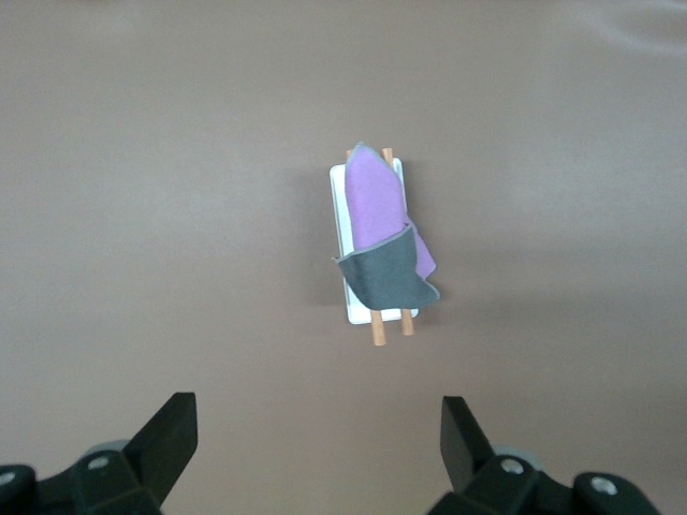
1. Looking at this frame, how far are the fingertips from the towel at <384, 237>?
Around 362 millimetres to the towel at <384, 237>.
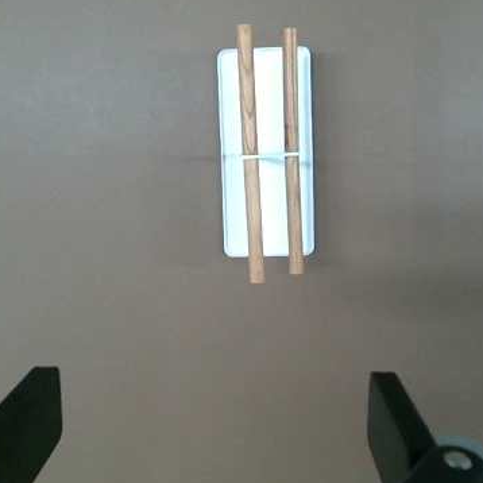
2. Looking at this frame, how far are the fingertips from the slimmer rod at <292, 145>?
Around 374 millimetres to the slimmer rod at <292, 145>.
